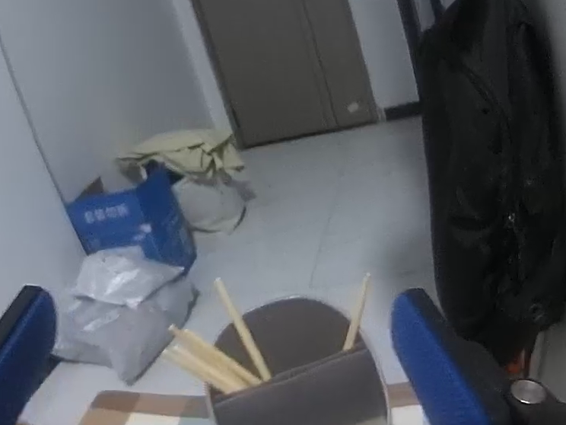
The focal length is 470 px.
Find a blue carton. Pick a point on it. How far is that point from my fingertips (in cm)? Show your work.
Where the fingertips would meet: pixel (230, 291), depth: about 12.9 cm
Blue carton: pixel (140, 217), depth: about 144.3 cm
Ahead = object depth - fingertip depth = 144.3 - 12.9 = 131.4 cm
Right of the fingertips: about -27.1 cm
Down from the fingertips: about 13.6 cm
Total distance = sqrt(ahead^2 + right^2 + down^2) = sqrt(131.4^2 + (-27.1)^2 + 13.6^2) = 134.9 cm
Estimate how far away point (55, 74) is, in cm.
158.2
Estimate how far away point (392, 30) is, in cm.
231.4
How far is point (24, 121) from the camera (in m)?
1.40
